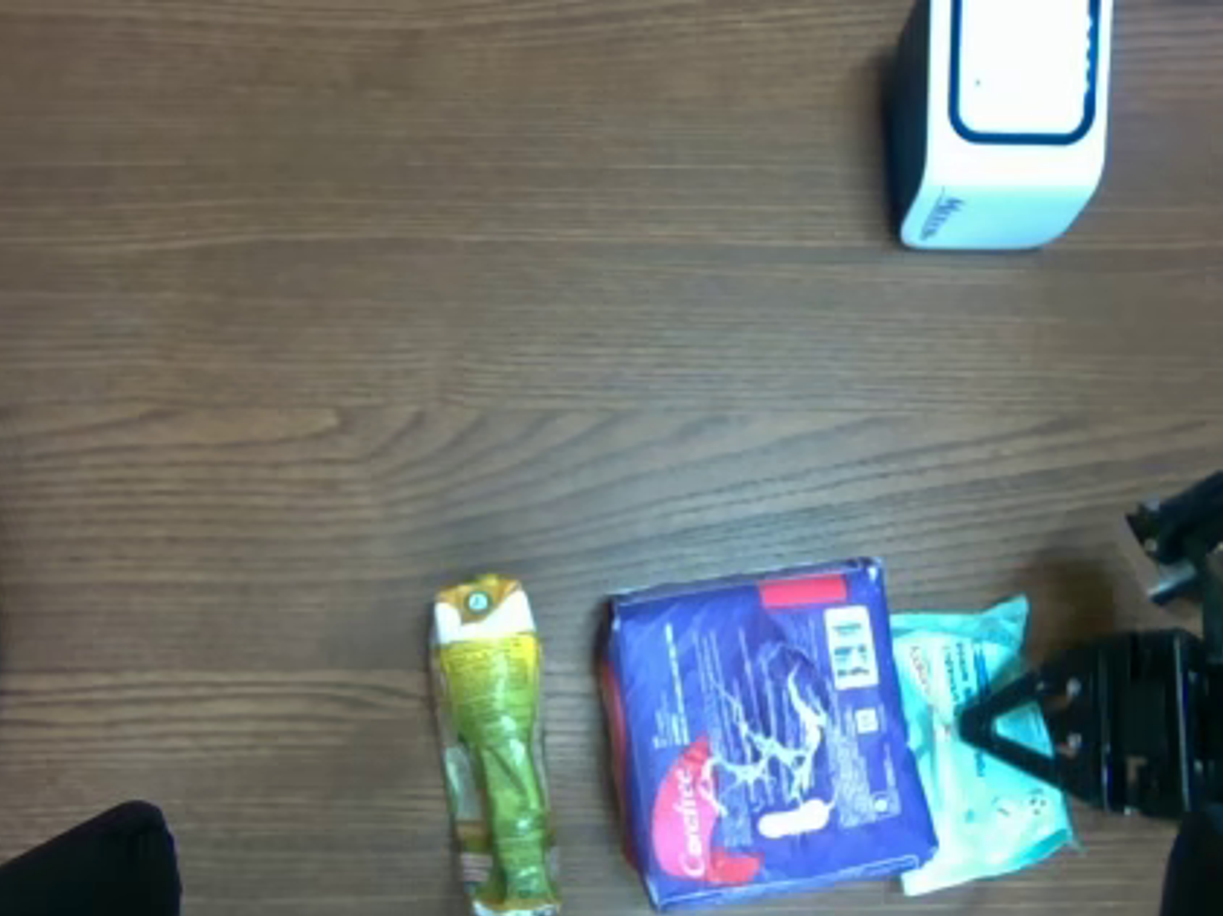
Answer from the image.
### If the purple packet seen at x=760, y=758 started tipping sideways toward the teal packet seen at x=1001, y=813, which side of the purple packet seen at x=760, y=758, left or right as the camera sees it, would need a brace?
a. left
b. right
b

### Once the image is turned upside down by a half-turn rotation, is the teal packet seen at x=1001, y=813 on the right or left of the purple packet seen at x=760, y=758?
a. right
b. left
b

